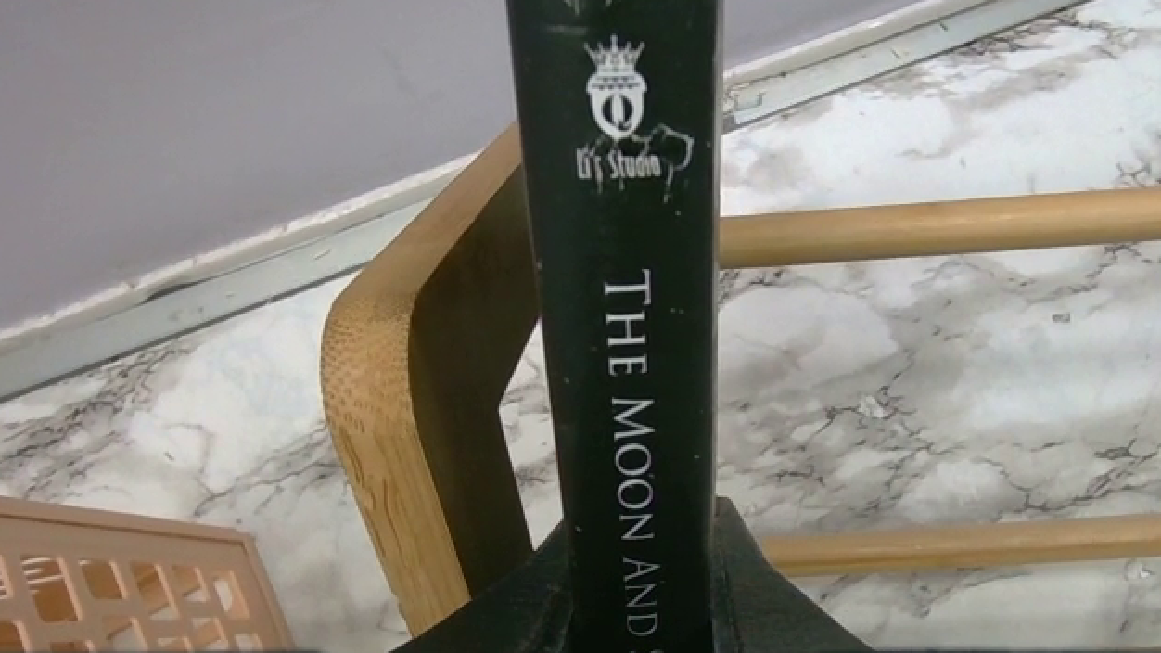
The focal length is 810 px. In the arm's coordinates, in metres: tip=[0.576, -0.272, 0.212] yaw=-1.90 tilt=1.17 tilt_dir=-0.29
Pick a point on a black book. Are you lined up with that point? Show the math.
Black book: at (614, 17)
Going straight down, the gripper lands at: (656, 513)
Offset right in the image: about 0.008 m, ignoring height (the point only appears left of the landing spot because of the viewpoint)
Offset up in the image: about 0.020 m
Image right, in the arm's axes = (cos(yaw), sin(yaw)) = (cos(-1.90), sin(-1.90)) = (-0.323, -0.946)
Image up, in the arm's axes = (-sin(yaw), cos(yaw)) = (0.946, -0.323)
Move = offset right * image right + offset up * image up = 0.008 * (-0.323, -0.946) + 0.020 * (0.946, -0.323) = (0.016, -0.014) m
Target = tip + move = (0.576, -0.272) + (0.016, -0.014) = (0.592, -0.286) m
Distance to move = sqrt(0.016^2 + (-0.014)^2) = 0.021 m
Lined up (within 0.02 m)? 0.021 >= 0.02, so no
